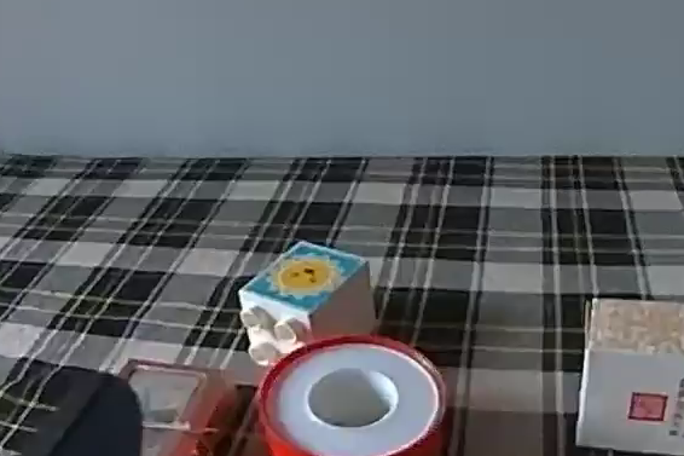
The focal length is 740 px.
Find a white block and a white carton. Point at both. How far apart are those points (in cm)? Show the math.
White block: pixel (316, 294), depth ≈ 24.5 cm
White carton: pixel (671, 376), depth ≈ 19.8 cm
Difference in the image plane ≈ 10.9 cm
Depth difference = 24.5 - 19.8 = 4.7 cm
Straight-line distance = √(difference in the image plane² + depth difference²) = √(10.9² + 4.7²) = 11.9 cm
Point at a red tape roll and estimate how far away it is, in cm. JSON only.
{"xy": [348, 409], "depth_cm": 21.2}
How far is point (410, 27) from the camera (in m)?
0.39
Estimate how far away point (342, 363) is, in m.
0.22
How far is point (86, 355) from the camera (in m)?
0.26
